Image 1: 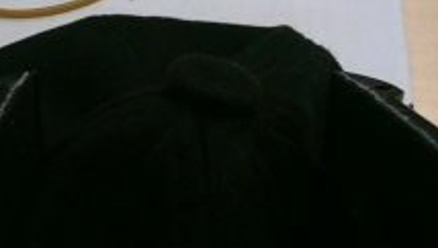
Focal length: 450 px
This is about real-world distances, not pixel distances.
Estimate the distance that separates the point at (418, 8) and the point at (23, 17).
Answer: 0.240 m
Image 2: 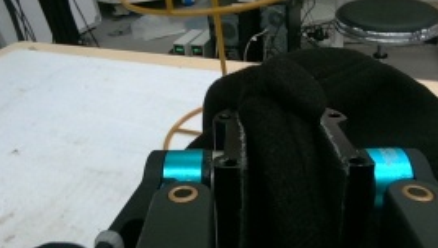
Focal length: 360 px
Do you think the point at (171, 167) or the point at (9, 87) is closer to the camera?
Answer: The point at (171, 167)
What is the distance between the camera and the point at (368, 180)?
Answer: 0.077 m
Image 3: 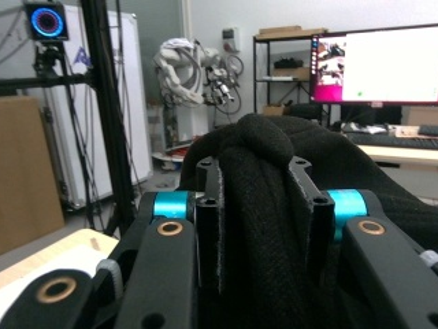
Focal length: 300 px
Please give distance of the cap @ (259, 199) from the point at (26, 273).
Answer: 0.688 m
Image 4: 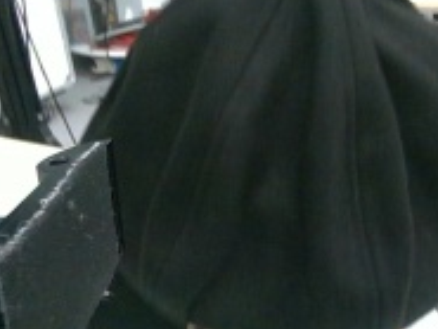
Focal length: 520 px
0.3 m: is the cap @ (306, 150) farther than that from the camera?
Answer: No
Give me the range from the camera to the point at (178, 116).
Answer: 0.206 m
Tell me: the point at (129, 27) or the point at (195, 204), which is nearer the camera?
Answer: The point at (195, 204)
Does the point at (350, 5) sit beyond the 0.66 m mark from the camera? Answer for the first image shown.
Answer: No
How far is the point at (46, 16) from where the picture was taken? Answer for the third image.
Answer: 1.054 m
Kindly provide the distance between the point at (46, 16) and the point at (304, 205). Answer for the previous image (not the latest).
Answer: 1.281 m
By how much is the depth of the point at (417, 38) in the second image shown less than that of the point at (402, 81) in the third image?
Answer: 0.421 m
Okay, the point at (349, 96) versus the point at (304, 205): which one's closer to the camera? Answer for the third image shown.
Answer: The point at (304, 205)
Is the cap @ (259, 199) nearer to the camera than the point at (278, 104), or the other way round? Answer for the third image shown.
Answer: The cap @ (259, 199)
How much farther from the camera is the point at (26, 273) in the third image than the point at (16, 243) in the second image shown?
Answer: 0.280 m
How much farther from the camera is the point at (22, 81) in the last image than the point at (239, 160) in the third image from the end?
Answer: 1.387 m
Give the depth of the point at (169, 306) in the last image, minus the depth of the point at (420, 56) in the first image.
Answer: -0.062 m
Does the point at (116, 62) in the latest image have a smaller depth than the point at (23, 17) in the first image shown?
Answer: No
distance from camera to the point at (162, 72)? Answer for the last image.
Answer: 0.211 m
